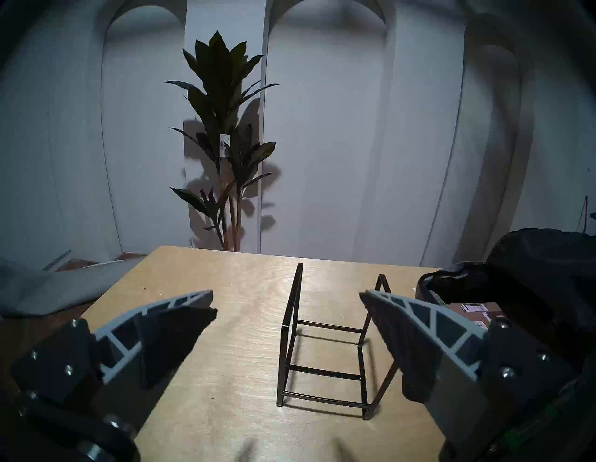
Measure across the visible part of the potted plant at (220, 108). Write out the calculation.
Actual span ≈ 106.0 cm
Edge pixels: (216, 233), (223, 41)
Span in pixels = √((223 − 216)² + (233 − 41)²) = 192 px
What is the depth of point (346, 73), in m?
1.410
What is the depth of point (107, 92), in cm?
140.7
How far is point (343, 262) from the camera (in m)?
0.584
